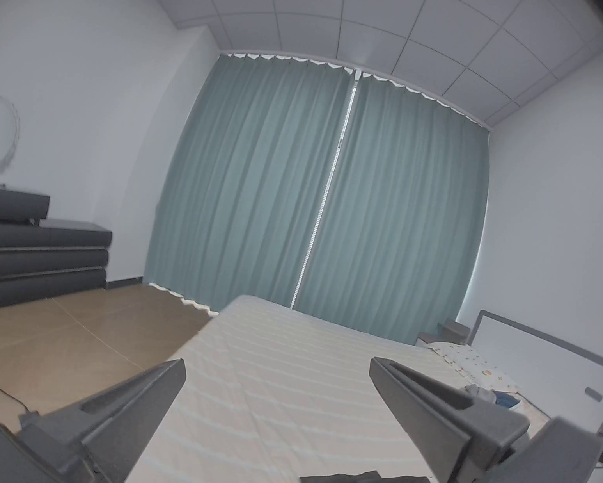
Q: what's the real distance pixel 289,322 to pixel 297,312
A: 0.27 metres or so.
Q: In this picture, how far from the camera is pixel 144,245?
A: Roughly 1.74 metres from the viewpoint.
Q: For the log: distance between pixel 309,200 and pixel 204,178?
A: About 1.04 metres, straight-line.
